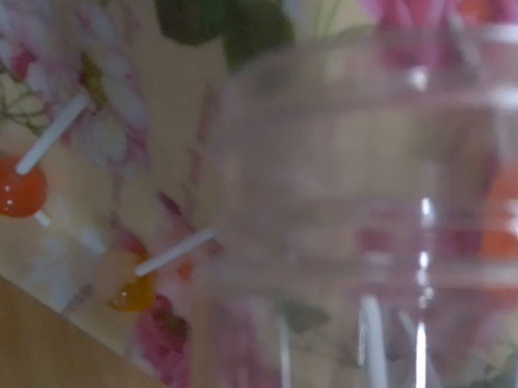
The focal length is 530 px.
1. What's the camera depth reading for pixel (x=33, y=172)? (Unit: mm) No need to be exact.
155mm
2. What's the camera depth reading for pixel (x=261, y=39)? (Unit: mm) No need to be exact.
106mm
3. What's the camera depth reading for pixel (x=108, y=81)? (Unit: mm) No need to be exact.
131mm
